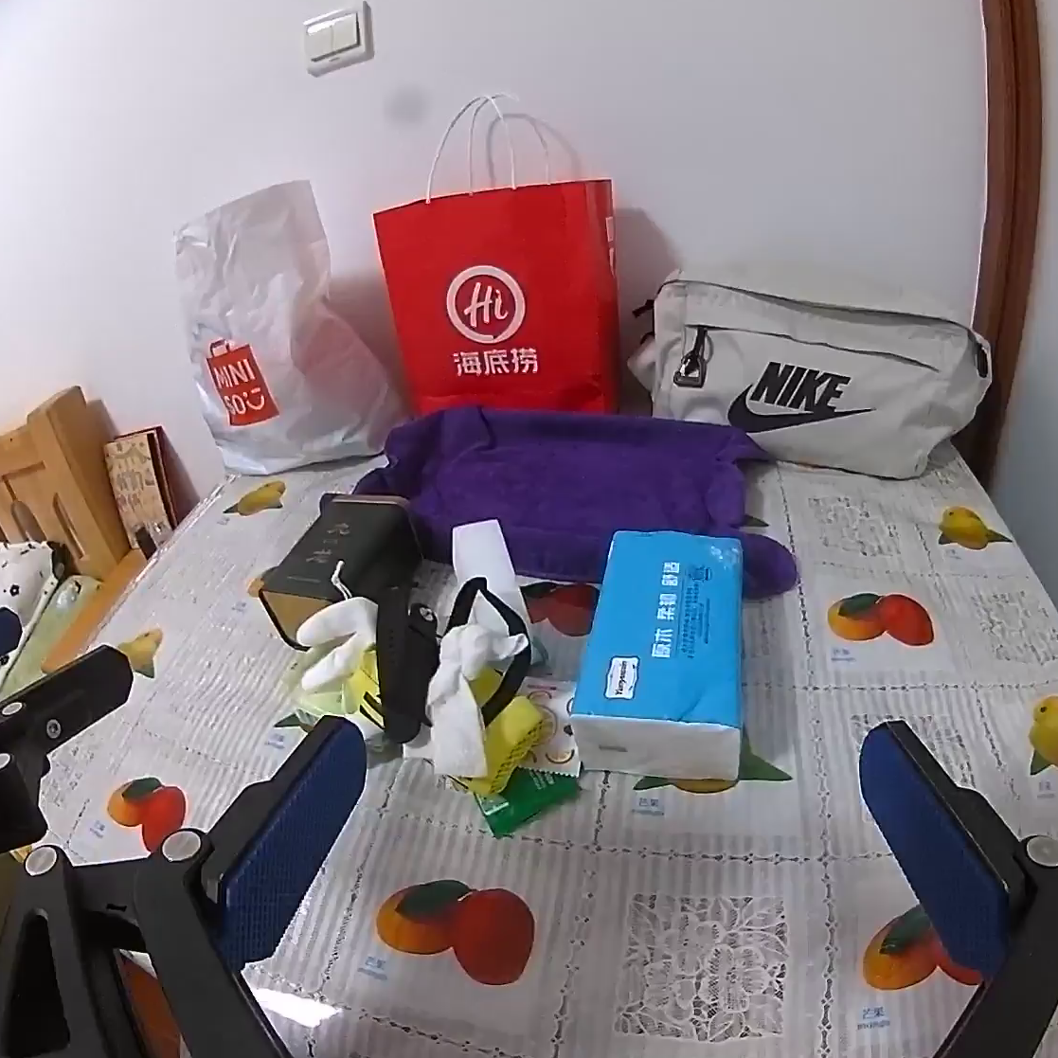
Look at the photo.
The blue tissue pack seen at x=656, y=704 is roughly 0.086m across.
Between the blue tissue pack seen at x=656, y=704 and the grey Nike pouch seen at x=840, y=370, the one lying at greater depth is the grey Nike pouch.
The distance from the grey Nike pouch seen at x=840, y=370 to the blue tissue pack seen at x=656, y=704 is 0.391m.
